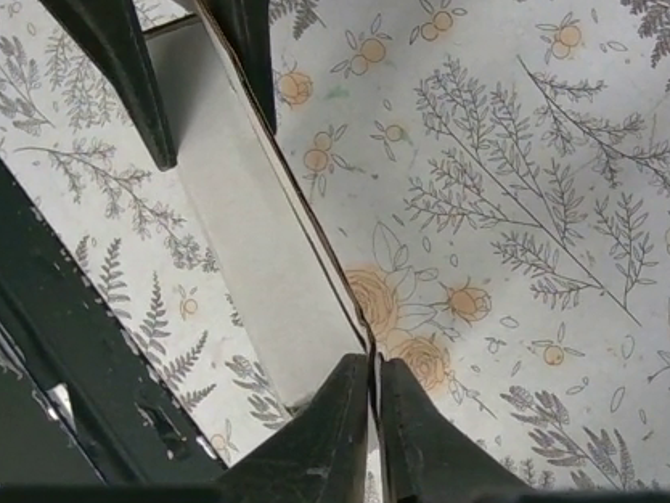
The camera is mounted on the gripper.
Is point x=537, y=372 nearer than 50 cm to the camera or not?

yes

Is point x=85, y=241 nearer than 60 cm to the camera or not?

yes

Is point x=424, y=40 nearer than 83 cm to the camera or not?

yes

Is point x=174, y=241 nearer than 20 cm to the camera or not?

no

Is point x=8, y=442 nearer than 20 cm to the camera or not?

no

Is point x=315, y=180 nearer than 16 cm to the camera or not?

no

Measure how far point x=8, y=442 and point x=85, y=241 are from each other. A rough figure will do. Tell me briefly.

Around 12 cm.

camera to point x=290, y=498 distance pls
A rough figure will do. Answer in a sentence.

Point x=290, y=498 sits about 7 cm away.

